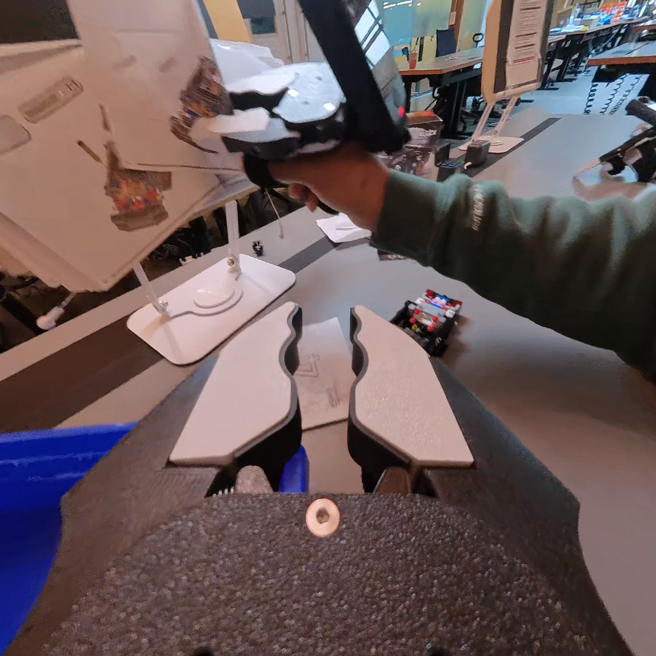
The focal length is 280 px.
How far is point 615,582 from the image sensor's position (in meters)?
0.180

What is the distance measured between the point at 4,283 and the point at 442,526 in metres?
2.972

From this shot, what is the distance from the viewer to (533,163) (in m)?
0.870

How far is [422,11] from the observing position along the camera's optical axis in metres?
4.780

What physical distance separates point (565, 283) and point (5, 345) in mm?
2318

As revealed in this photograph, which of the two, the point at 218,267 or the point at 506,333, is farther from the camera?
the point at 218,267

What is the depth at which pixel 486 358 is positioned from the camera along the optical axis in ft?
1.020

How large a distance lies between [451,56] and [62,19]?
4577mm

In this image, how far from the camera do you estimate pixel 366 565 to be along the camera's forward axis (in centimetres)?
4.3

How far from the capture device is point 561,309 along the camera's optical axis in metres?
0.241

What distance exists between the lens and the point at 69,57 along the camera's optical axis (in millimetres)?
211

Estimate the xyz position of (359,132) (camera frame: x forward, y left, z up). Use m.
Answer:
(0.204, -0.023, 0.145)

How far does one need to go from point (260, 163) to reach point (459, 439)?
0.813 feet

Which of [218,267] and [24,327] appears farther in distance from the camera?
[24,327]

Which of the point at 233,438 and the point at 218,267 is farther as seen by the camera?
the point at 218,267

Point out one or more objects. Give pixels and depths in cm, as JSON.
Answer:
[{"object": "blue bin", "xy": [42, 472], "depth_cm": 20.3}, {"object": "instruction booklet", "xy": [106, 149], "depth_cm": 22.4}]

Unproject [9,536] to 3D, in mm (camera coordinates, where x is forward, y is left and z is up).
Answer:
(227, 264, -173)

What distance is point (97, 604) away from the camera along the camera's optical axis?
0.039m
